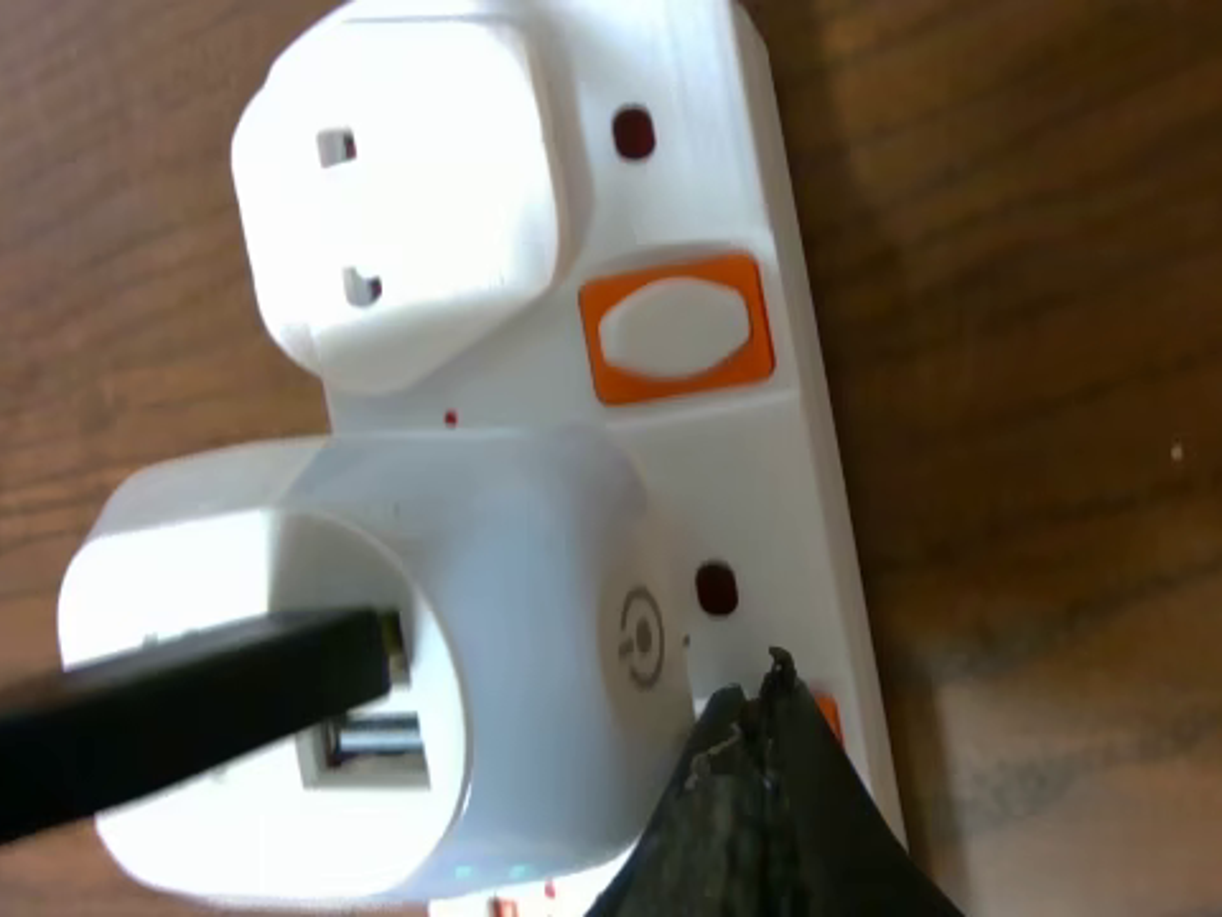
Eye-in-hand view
Prompt: Seen from the camera, does reaching the white adapter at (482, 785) from its right put the hand between the orange-rimmed switch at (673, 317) and the white adapter?
Response: yes

Prompt: To have a horizontal scan of the image reach the white adapter only after the orange-rimmed switch, should it begin at the right or left edge?
Response: right

